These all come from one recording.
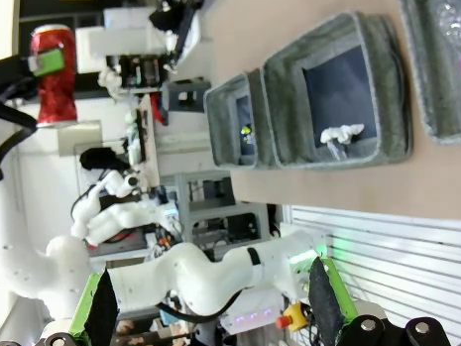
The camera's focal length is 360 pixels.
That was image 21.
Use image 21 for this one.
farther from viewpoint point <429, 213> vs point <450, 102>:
point <429, 213>
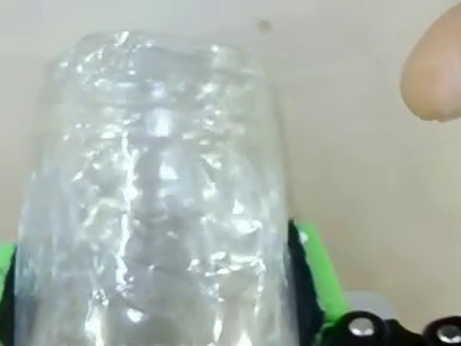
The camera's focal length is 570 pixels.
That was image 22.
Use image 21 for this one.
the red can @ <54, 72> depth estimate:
39.2 cm
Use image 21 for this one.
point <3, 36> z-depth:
451.8 cm
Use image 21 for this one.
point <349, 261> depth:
86.6 cm
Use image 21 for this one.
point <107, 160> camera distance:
582.5 cm
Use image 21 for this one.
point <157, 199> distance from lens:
269.5 cm
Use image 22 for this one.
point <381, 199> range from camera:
17.5 cm
